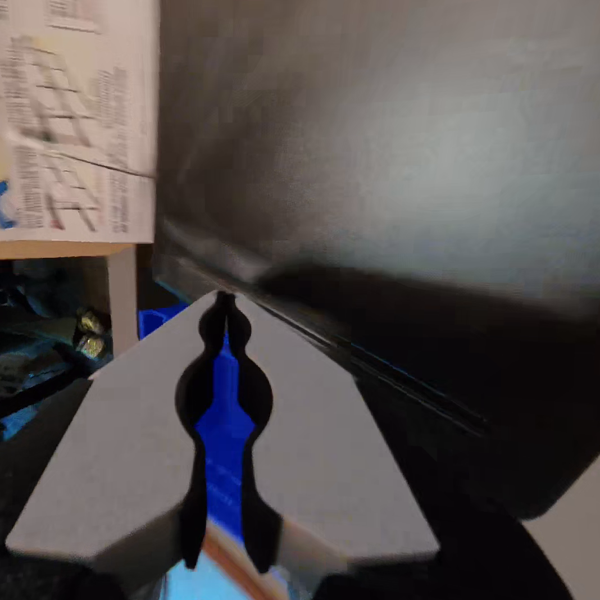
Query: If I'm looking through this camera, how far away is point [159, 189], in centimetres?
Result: The depth is 17.2 centimetres.
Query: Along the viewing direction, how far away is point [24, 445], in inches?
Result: It's about 2.8 inches away.
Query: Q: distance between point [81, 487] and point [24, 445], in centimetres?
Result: Somewhere around 1.6 centimetres.
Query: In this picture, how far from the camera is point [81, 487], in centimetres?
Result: I'd say 6.5 centimetres.
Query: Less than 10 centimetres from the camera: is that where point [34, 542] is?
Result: Yes
